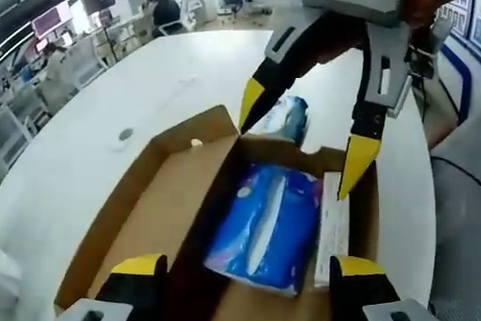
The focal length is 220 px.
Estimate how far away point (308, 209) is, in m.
0.206
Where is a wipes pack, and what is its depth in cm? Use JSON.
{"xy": [264, 236], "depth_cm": 18.9}
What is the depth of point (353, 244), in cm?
18.7
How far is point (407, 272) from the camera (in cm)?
18.1
